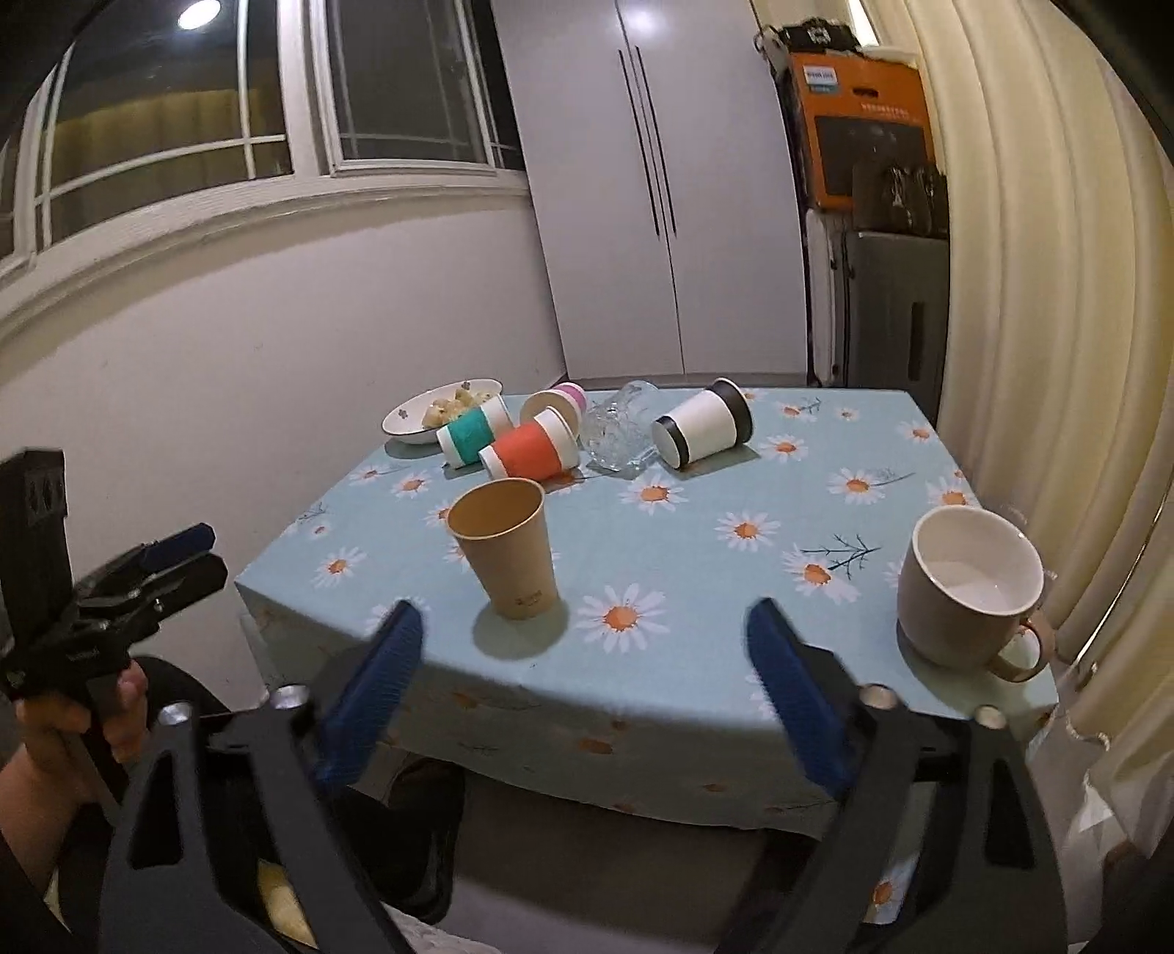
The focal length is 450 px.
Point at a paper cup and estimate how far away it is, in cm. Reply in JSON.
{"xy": [711, 422], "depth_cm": 43.5}
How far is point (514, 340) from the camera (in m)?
1.551
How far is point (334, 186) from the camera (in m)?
0.721
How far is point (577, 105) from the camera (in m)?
1.236
